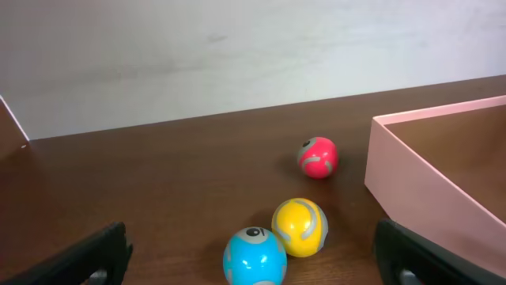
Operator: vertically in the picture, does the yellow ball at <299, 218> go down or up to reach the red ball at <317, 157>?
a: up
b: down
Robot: a
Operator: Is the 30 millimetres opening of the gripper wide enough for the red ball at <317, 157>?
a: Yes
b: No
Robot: b
